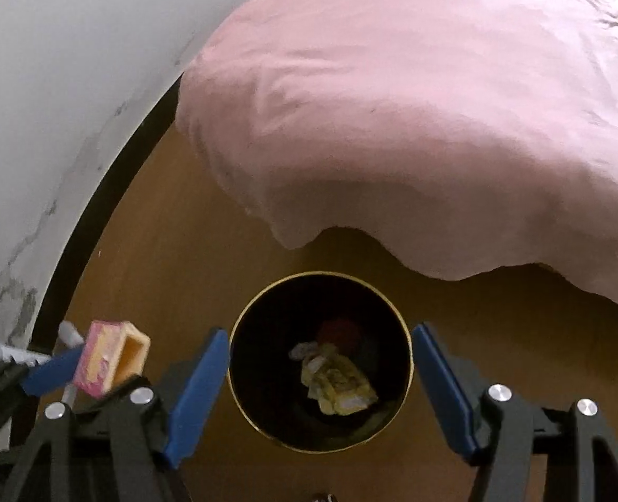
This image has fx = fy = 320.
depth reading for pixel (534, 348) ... 20.6 in.
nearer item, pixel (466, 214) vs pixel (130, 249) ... Pixel (466, 214).
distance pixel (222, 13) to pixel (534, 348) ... 56.9 in.
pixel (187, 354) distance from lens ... 26.6 in.
